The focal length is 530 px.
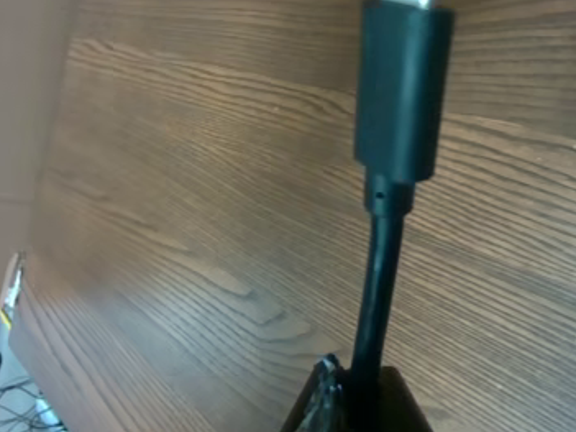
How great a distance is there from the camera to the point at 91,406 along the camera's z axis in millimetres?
608

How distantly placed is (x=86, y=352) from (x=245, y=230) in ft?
0.971

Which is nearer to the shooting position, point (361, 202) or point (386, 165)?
point (386, 165)

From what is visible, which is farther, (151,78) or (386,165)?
(151,78)

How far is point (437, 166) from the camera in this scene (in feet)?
1.006

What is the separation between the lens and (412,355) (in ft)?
1.024

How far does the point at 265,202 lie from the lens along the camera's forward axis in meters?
0.420

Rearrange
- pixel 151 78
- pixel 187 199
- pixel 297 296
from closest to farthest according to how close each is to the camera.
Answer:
pixel 297 296
pixel 187 199
pixel 151 78

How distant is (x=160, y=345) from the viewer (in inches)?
20.34

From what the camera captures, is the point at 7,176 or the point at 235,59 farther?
the point at 7,176

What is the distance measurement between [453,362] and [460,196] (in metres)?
0.094

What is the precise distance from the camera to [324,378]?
8.5 cm

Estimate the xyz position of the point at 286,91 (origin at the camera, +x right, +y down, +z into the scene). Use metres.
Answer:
(0.000, -0.096, 0.410)

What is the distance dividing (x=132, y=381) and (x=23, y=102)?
394 millimetres

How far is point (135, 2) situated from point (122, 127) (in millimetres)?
139

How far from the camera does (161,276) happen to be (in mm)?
523

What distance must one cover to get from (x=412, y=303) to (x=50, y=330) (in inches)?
21.08

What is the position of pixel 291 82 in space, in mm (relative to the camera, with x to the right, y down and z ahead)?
(4, -102, 408)

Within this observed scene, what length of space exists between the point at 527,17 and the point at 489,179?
0.298ft

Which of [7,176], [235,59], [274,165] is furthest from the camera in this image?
[7,176]

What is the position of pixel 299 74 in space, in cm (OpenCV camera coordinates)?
(1.0, -10.6, 40.1)

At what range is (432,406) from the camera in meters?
0.300

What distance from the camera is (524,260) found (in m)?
0.264
